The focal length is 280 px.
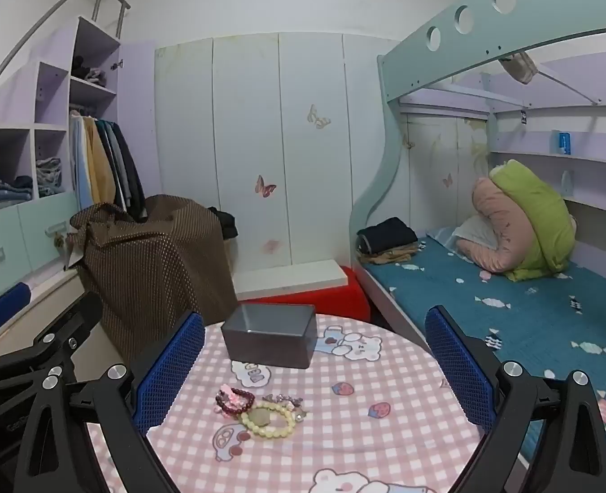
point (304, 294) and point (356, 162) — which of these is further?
point (356, 162)

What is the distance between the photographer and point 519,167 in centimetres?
115.6

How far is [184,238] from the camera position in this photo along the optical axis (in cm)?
94.7

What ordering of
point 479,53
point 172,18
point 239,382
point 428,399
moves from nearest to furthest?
1. point 428,399
2. point 239,382
3. point 479,53
4. point 172,18

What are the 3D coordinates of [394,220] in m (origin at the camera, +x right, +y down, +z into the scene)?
(0.551, -0.153, 1.602)

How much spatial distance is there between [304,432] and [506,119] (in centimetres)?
222.4

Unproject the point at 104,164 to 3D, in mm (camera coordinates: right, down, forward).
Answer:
(-943, -379, 1028)

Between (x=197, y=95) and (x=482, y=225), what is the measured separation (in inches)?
71.67

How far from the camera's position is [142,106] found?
4.249 ft

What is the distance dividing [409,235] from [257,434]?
1.403 m

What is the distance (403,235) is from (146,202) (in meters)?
1.494

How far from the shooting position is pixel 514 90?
1268 millimetres

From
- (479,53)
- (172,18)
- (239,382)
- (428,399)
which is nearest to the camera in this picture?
(428,399)

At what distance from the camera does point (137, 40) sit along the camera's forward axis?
3.896 ft

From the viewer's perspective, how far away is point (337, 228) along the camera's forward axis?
173.9 cm

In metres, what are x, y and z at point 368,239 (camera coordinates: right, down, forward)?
(0.362, -0.040, 1.520)

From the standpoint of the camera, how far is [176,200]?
1.296 metres

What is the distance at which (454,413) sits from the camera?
0.917ft

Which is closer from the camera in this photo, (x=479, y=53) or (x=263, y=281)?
(x=479, y=53)

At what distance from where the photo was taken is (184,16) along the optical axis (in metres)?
1.202

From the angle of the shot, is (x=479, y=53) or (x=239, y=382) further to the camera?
(x=479, y=53)

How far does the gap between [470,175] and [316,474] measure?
2.070m

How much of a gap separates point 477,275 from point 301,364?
3.933ft
